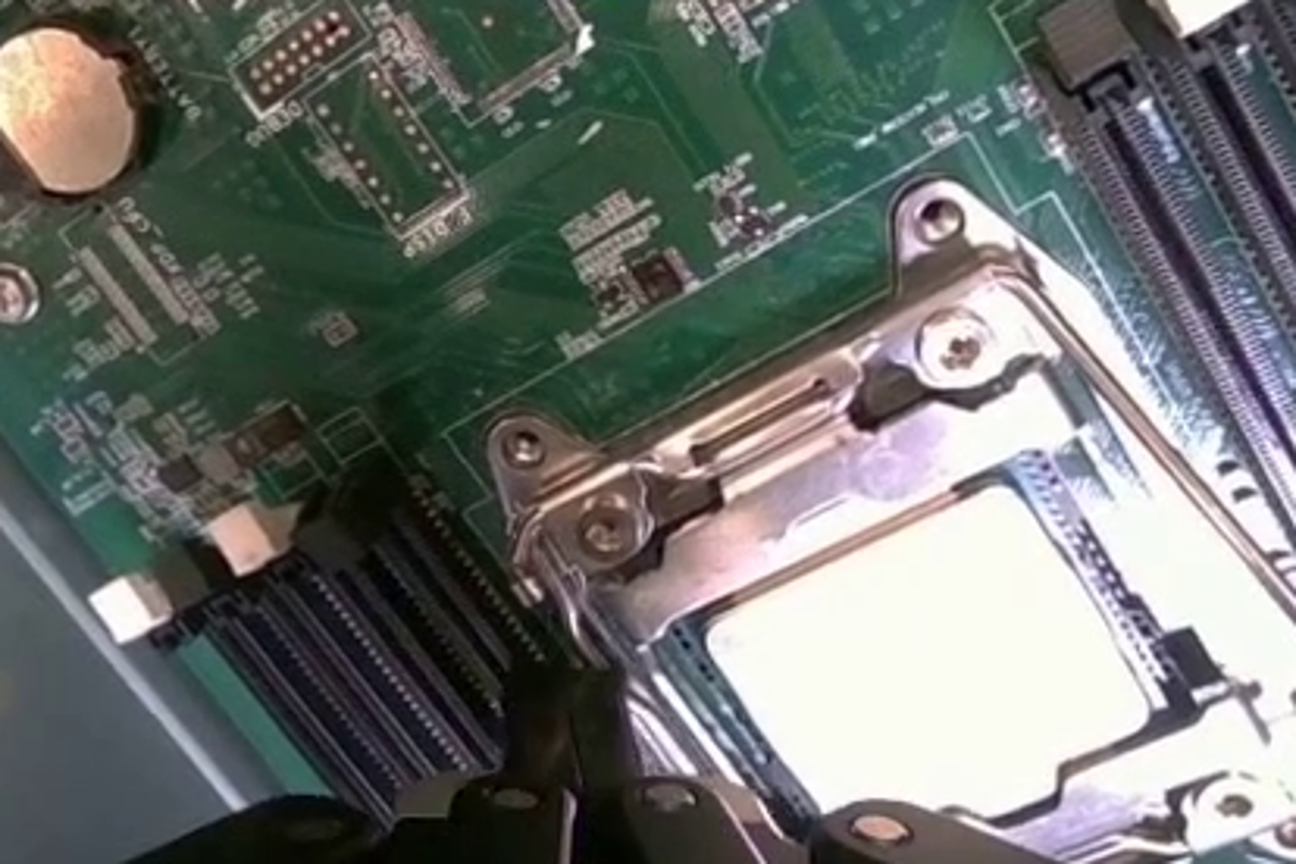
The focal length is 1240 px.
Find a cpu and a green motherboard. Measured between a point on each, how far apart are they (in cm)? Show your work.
Cpu: pixel (925, 643), depth ≈ 14.7 cm
Green motherboard: pixel (658, 126), depth ≈ 13.9 cm
Difference in the image plane ≈ 6.9 cm
Depth difference = 14.7 - 13.9 = 0.8 cm
Distance = sqrt(difference in the image plane^2 + depth difference^2) = sqrt(6.9^2 + 0.8^2) = 6.9 cm
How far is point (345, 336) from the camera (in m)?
0.15
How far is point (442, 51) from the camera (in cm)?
14.1
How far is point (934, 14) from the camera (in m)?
0.13
